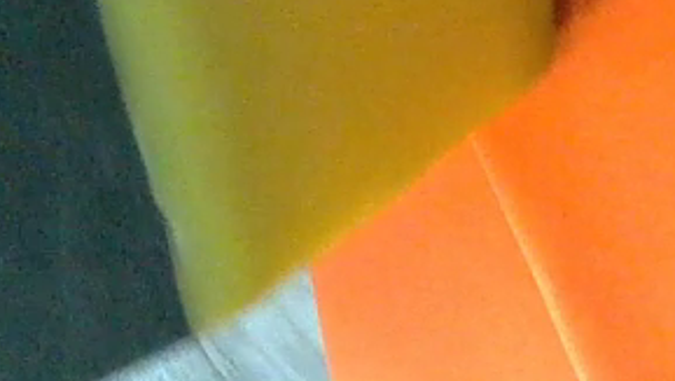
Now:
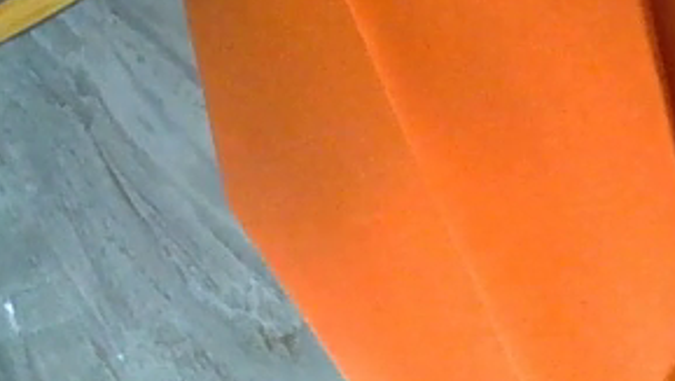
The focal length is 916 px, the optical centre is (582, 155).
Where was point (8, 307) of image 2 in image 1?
hidden
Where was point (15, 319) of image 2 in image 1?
hidden
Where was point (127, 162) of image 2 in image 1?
hidden
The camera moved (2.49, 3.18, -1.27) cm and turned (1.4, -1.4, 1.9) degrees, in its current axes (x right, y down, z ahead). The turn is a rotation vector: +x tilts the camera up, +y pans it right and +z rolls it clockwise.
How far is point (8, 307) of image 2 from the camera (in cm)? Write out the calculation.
Match in image 1: hidden, so can't triangulate
Depth by eye ≈ 27.0 cm
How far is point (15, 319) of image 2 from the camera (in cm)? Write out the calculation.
Match in image 1: hidden, so can't triangulate
Depth by eye ≈ 26.7 cm
